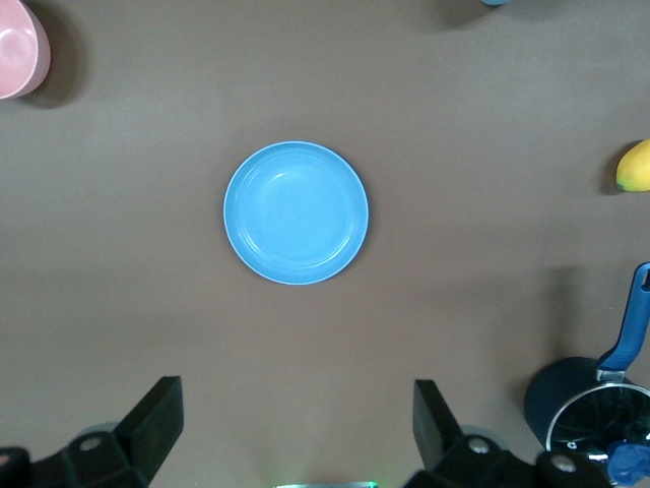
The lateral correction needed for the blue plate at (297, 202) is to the left.
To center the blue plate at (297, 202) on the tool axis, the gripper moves 2.8 centimeters left and 7.4 centimeters up.
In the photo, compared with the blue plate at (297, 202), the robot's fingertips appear lower.
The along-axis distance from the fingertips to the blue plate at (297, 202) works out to 40.2 centimeters.
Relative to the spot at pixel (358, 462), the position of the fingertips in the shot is higher.
